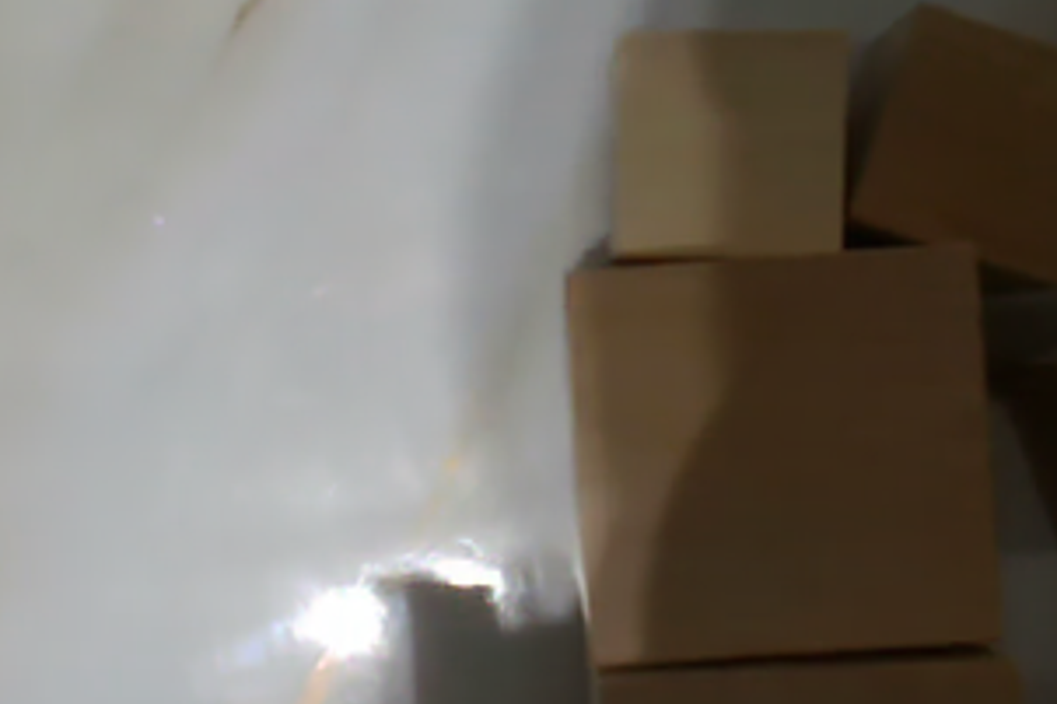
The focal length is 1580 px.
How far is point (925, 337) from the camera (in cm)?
19.0
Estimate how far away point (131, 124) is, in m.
0.24
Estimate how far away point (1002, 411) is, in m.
0.24
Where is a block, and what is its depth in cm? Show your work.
Position in the image: (729, 141)
Edge pixels: (614, 145), (845, 145)
Apparent size = 845 − 614 = 231 px
Actual size ≈ 3.0 cm
Distance = focal length × actual size / apparent size = 1580 × 3.0 / 231 = 20.5 cm
